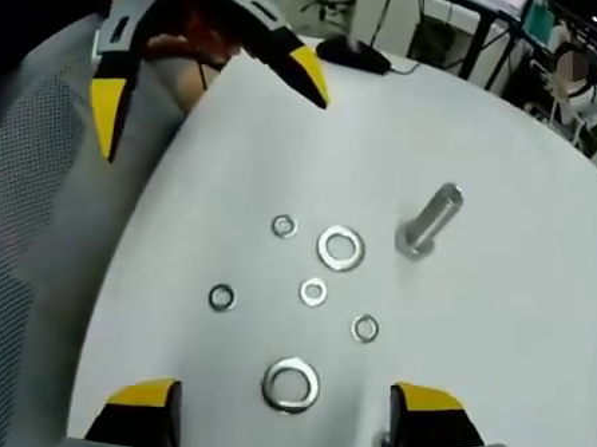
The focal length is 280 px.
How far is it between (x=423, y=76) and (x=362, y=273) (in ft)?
1.23

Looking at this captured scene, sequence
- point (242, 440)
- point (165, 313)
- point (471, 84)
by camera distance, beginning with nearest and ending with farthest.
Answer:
1. point (242, 440)
2. point (165, 313)
3. point (471, 84)

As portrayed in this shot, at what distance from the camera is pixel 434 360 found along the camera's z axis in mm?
165

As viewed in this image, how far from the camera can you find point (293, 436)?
0.13m

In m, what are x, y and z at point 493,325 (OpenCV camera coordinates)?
(0.162, 0.076, 0.182)

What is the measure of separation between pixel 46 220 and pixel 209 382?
0.16 m

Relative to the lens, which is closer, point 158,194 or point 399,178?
point 158,194

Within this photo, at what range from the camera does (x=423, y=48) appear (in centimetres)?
157.4

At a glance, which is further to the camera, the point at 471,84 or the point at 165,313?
the point at 471,84

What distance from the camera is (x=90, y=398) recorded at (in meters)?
0.13

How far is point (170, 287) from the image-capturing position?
17.7 cm

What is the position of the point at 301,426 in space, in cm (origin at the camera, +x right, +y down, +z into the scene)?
(0.4, 11.9, 13.8)

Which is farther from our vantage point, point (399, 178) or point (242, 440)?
point (399, 178)

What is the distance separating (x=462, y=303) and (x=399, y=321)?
0.06 metres

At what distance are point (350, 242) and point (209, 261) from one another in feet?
0.34

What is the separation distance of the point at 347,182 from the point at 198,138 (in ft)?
0.48

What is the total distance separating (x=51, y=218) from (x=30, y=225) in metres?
0.02

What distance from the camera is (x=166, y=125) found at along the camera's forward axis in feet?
0.87

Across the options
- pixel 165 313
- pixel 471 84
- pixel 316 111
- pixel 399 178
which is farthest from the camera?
pixel 471 84

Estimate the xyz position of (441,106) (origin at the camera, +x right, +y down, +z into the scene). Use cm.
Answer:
(20.0, -16.9, 34.0)

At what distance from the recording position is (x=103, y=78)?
11.3 cm

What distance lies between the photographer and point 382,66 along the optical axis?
35.7cm

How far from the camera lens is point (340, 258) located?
0.654ft
